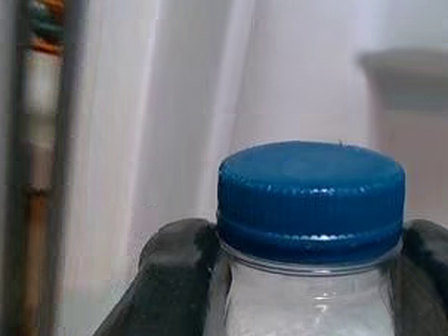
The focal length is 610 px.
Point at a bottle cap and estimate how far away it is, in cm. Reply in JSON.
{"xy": [311, 202], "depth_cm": 8.0}
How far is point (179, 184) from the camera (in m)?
0.333
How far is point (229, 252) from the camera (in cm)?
8.8
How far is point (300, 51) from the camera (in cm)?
33.8
